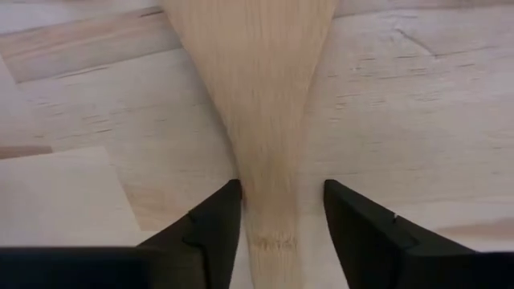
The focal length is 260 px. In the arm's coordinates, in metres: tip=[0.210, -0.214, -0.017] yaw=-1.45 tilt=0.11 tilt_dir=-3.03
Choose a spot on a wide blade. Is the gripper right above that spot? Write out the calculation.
Wide blade: pixel (250, 48)
Going straight down, the gripper lands at: (282, 192)
Offset right in the picture ≈ -0.013 m
Offset up in the picture ≈ 0.058 m
Picture right, in the arm's axes = (cos(yaw), sin(yaw)) = (cos(-1.45), sin(-1.45)) = (0.121, -0.993)
Picture up, in the arm's axes = (-sin(yaw), cos(yaw)) = (0.993, 0.121)
Move = offset right × picture right + offset up × picture up = -0.013 × (0.121, -0.993) + 0.058 × (0.993, 0.121) = (0.056, 0.020) m
Goal = tip + move = (0.210, -0.214) + (0.056, 0.020) = (0.266, -0.194) m
Distance to move = √(0.056² + 0.020²) = 0.059 m
Lined up (within 0.02 m)? 0.059 ≥ 0.02, so no
